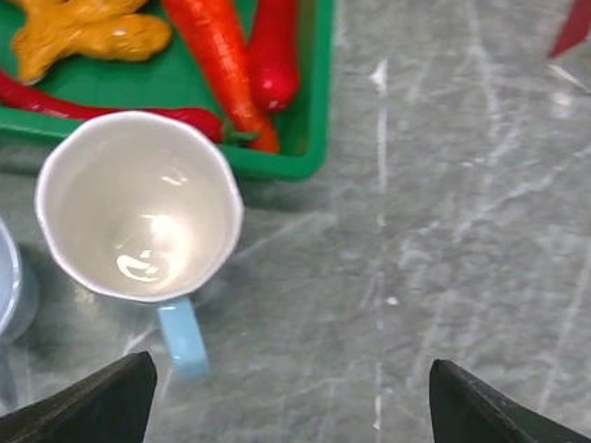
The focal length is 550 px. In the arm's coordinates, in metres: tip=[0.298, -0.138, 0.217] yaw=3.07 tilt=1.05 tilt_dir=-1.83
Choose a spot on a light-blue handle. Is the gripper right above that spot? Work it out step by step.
Light-blue handle: pixel (178, 319)
Spot straight below the gripper: (201, 375)
Gap right in the image ≈ -0.024 m
Gap up in the image ≈ 0.022 m
Image right, in the arm's axes = (cos(yaw), sin(yaw)) = (cos(3.07), sin(3.07)) = (-0.997, 0.072)
Image up, in the arm's axes = (-sin(yaw), cos(yaw)) = (-0.072, -0.997)
Move = gap right × image right + gap up × image up = -0.024 × (-0.997, 0.072) + 0.022 × (-0.072, -0.997) = (0.022, -0.024) m
New position = tip + move = (0.298, -0.138) + (0.022, -0.024) = (0.320, -0.162) m
Length of the move = √(0.022² + (-0.024)²) = 0.033 m
Lined up (within 0.02 m)? 0.033 ≥ 0.02, so no
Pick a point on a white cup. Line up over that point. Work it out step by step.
White cup: pixel (137, 194)
Spot straight below the gripper: (201, 375)
Gap right in the image ≈ -0.045 m
Gap up in the image ≈ 0.092 m
Image right, in the arm's axes = (cos(yaw), sin(yaw)) = (cos(3.07), sin(3.07)) = (-0.997, 0.072)
Image up, in the arm's axes = (-sin(yaw), cos(yaw)) = (-0.072, -0.997)
Move = gap right × image right + gap up × image up = -0.045 × (-0.997, 0.072) + 0.092 × (-0.072, -0.997) = (0.038, -0.095) m
New position = tip + move = (0.298, -0.138) + (0.038, -0.095) = (0.336, -0.233) m
Length of the move = √(0.038² + (-0.095)²) = 0.102 m
Lined up before moving (within 0.02 m)? 0.102 ≥ 0.02, so no
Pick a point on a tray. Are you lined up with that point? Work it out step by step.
Tray: pixel (168, 80)
Spot straight below the gripper: (201, 375)
Gap right in the image ≈ -0.031 m
Gap up in the image ≈ 0.184 m
Image right, in the arm's axes = (cos(yaw), sin(yaw)) = (cos(3.07), sin(3.07)) = (-0.997, 0.072)
Image up, in the arm's axes = (-sin(yaw), cos(yaw)) = (-0.072, -0.997)
Move = gap right × image right + gap up × image up = -0.031 × (-0.997, 0.072) + 0.184 × (-0.072, -0.997) = (0.018, -0.186) m
New position = tip + move = (0.298, -0.138) + (0.018, -0.186) = (0.316, -0.324) m
Length of the move = √(0.018² + (-0.186)²) = 0.187 m
Lined up (within 0.02 m)? 0.187 ≥ 0.02, so no
